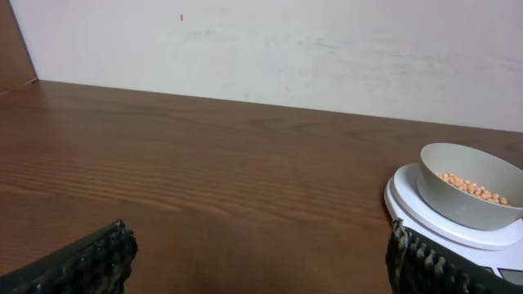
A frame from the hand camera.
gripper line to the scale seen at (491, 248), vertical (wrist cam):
Down by 145 millimeters.
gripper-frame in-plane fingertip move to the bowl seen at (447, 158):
Right by 240 millimeters, down by 93 millimeters.
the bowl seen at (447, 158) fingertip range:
348 millimeters.
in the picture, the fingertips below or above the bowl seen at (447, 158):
Below.
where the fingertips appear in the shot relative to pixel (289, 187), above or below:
Below.
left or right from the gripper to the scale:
Right.
